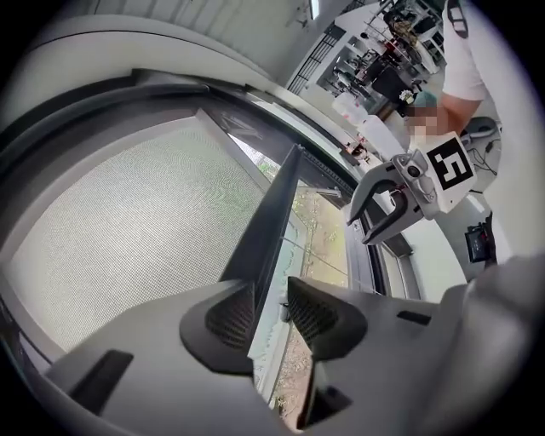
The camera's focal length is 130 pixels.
<question>What is the distance between the camera and the point at (304, 250) (cm)? Roughly is fine. Spell it out.</question>
<answer>fifty-seven centimetres</answer>
<question>Do you think the point at (368, 159) or the point at (297, 254) is closer to the camera?</question>
<answer>the point at (297, 254)</answer>
<question>Pick the farther one: the point at (182, 209) or the point at (290, 137).</question>
<answer>the point at (290, 137)</answer>
<question>I need the actual distance from the point at (368, 159) to the point at (385, 225), not the on-screen one. Use cm. Roughly is fine. Spell it out.</question>
<answer>two hundred thirteen centimetres</answer>
<question>The point at (385, 225): less than 8 centimetres from camera? Answer yes or no.</question>
<answer>no</answer>
